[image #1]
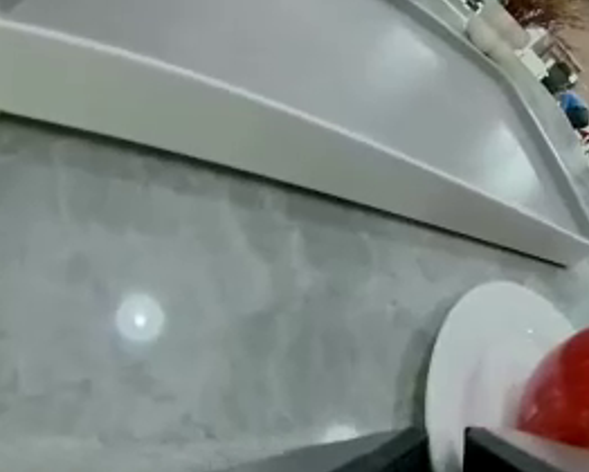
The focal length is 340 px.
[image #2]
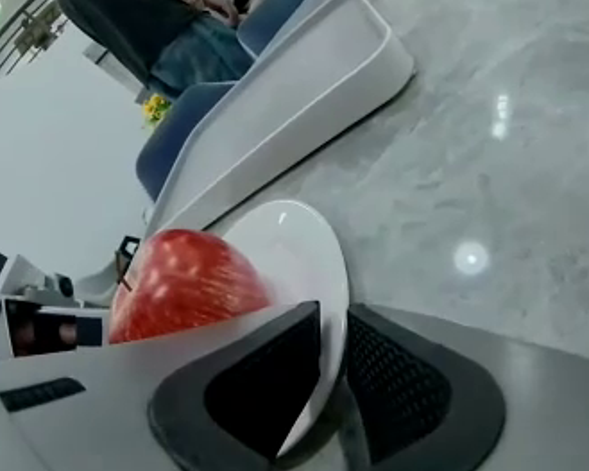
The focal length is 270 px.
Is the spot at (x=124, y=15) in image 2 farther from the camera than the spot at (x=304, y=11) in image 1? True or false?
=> true
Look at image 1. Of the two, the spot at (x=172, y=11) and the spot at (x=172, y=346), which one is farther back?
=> the spot at (x=172, y=11)
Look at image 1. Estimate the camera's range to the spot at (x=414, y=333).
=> about 12 cm
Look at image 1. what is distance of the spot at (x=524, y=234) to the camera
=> about 17 cm
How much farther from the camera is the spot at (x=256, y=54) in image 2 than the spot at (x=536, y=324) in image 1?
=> 50 cm
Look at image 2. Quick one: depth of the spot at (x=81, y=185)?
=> about 229 cm
